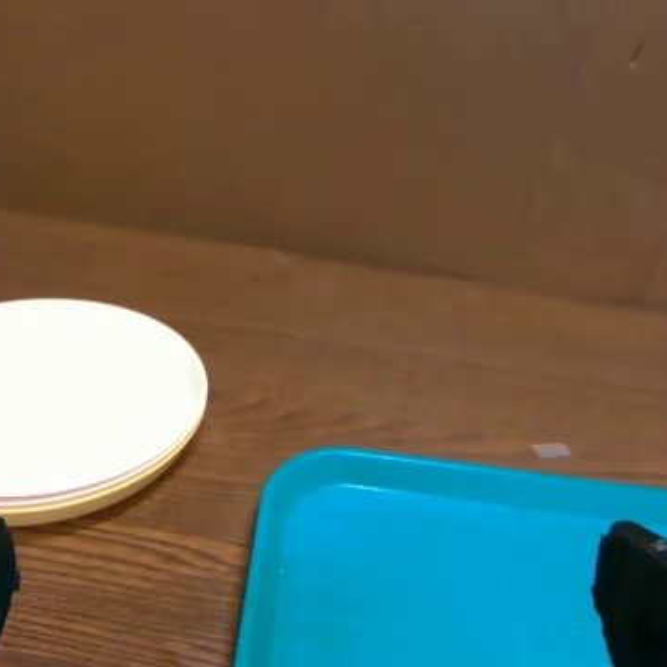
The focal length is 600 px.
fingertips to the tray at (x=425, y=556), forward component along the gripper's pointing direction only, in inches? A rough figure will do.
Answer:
~6 in.
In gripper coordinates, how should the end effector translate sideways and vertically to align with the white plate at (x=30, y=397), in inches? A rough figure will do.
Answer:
7 in left / 5 in down.
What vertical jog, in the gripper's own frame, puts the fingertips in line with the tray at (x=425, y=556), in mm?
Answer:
164 mm down.
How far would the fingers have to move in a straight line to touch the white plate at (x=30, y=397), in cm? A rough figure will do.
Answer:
~32 cm.
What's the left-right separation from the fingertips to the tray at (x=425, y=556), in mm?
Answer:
61 mm right.
